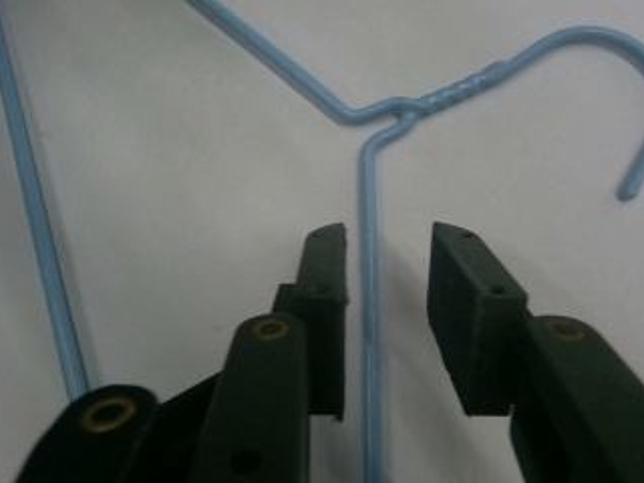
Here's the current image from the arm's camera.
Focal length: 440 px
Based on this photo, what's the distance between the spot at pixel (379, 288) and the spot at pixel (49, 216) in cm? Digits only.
10.4

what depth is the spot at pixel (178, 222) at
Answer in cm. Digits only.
13.6

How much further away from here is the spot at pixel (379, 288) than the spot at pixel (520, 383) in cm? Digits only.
5.5

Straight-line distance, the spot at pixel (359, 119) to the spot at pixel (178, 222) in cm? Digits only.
6.5

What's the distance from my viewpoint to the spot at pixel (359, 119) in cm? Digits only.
13.9

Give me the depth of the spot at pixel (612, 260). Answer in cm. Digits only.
12.1

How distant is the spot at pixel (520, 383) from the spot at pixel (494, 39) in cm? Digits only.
12.2

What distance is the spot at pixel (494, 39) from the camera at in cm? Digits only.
14.5

